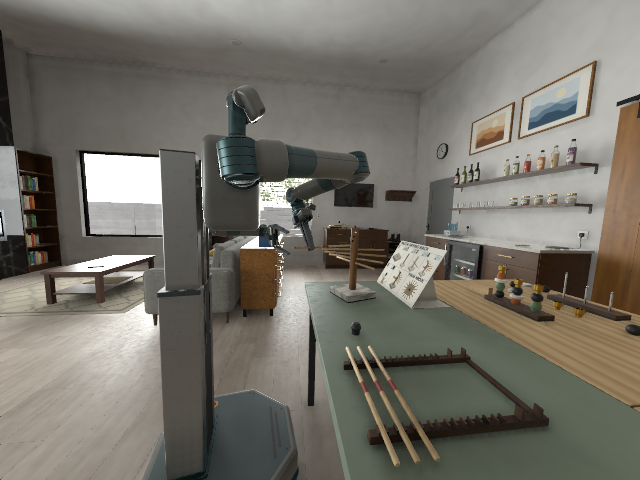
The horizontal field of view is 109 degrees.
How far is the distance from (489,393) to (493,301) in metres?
0.749

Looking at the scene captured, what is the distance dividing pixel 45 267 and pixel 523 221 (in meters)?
8.274

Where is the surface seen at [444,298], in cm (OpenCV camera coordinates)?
(63.9, 30.0, 117.3)

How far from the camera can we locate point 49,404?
1392 mm

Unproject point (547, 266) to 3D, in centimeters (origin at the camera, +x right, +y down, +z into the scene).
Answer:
(226.7, 26.4, 227.7)

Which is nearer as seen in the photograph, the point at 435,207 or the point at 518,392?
the point at 518,392

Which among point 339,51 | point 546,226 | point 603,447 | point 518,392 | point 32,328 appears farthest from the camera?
point 339,51

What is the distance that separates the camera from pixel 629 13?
2.092m

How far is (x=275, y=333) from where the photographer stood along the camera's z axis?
2295 mm

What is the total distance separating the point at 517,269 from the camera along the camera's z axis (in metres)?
2.463

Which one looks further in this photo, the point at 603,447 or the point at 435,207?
the point at 435,207

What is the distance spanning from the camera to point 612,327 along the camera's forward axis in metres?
0.895

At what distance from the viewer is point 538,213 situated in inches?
111.69

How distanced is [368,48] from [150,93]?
4.405 m

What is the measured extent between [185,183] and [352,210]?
16.384 feet

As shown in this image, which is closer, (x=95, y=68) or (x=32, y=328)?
(x=32, y=328)

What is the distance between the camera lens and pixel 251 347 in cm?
204.3

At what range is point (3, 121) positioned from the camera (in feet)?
12.472

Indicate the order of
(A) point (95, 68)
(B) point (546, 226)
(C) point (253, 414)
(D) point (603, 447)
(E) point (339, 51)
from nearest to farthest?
1. (D) point (603, 447)
2. (C) point (253, 414)
3. (B) point (546, 226)
4. (E) point (339, 51)
5. (A) point (95, 68)

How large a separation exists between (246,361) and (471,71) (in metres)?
5.433

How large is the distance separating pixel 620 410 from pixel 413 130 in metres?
6.065

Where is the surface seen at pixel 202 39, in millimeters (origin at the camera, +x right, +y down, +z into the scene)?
(-1947, -3322, 3787)

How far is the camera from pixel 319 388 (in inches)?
62.14
